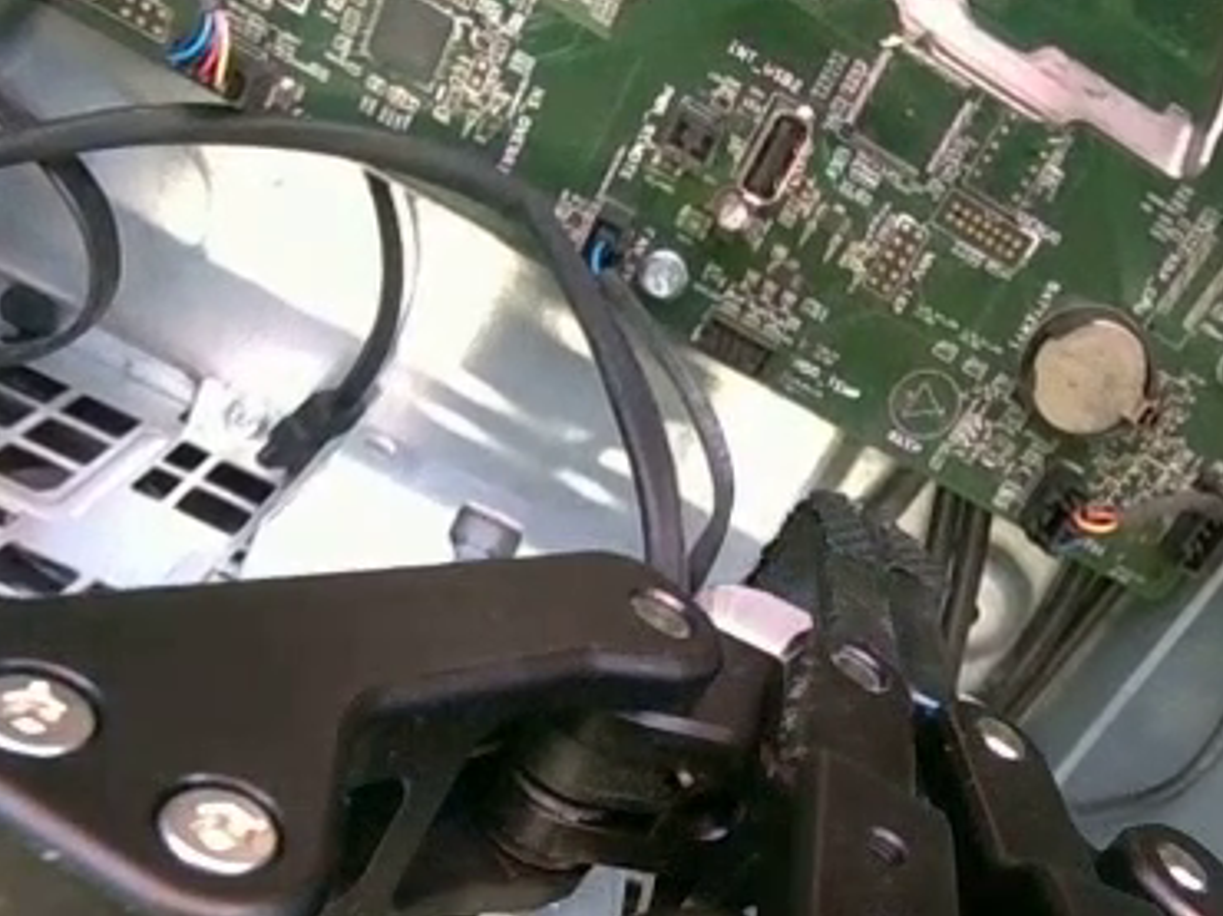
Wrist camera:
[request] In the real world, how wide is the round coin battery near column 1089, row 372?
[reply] 0.9 in
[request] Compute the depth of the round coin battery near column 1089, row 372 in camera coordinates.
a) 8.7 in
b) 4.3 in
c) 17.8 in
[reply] a
